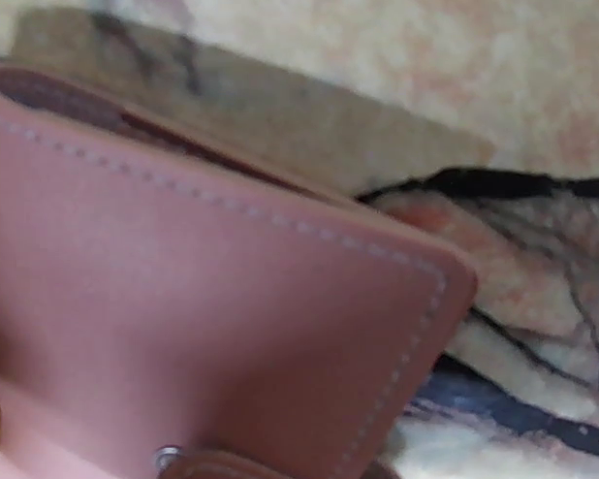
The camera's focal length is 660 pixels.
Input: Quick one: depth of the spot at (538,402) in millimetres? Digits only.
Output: 103
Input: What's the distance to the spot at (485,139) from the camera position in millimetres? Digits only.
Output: 87
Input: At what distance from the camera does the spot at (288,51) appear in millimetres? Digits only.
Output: 86
